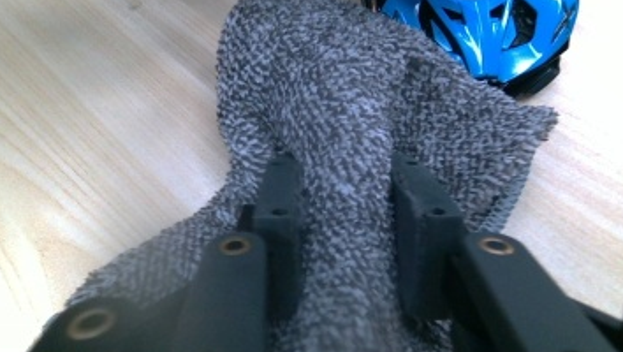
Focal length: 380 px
Question: Distance of the grey terry cloth at (349, 83) relative to the point at (273, 106), in cm? Number only.
Answer: 2.0

Question: Distance of the point at (578, 124) relative to the point at (94, 53), in cm? Number only.
Answer: 17.9

Question: Distance of the point at (95, 168) relative to the point at (196, 185), in cm? Number only.
Answer: 3.6

Question: Distance of the point at (447, 300) relative to the point at (44, 13), in cm? Number only.
Answer: 18.3

Question: Which has more distance from the camera: the point at (273, 106) or the point at (44, 13)?
Answer: point at (44, 13)

Question: depth from camera for the grey terry cloth at (349, 83)
[cm] Number only.
Answer: 9.2

Question: In this picture, how far from the camera is the point at (447, 300), in cm? Number only.
Answer: 7.1

Question: Distance of the point at (196, 185) from the lens, in cm? Number only.
Answer: 12.4

